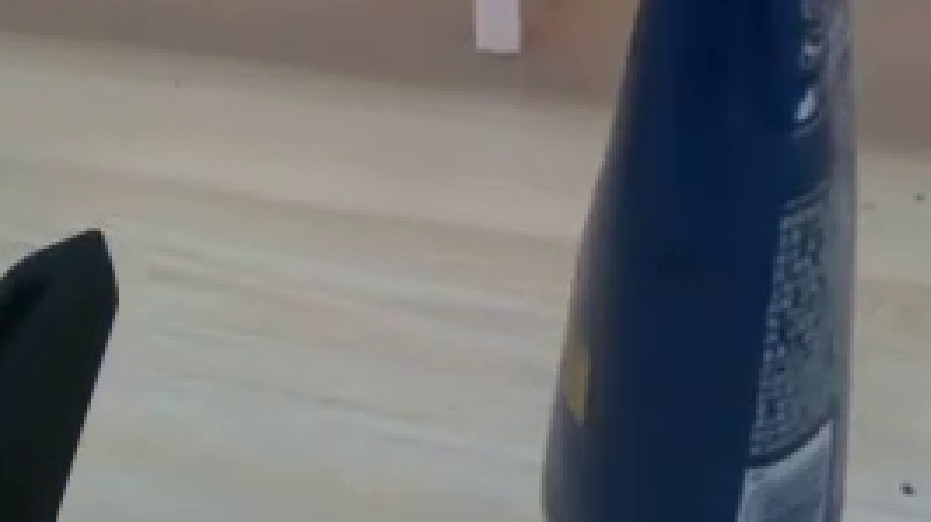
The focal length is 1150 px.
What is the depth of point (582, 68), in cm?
43.2
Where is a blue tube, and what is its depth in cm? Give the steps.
Position in the image: (712, 208)
Opposite edges: (607, 151), (856, 186)
Span in pixels = √((856 - 607)² + (186 - 151)²) = 251 px
Actual span ≈ 3.3 cm
Distance = focal length · actual span / span in pixels = 1150 · 3.3 / 251 = 15.1 cm
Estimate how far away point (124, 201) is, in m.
0.376
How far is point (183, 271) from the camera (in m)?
0.343
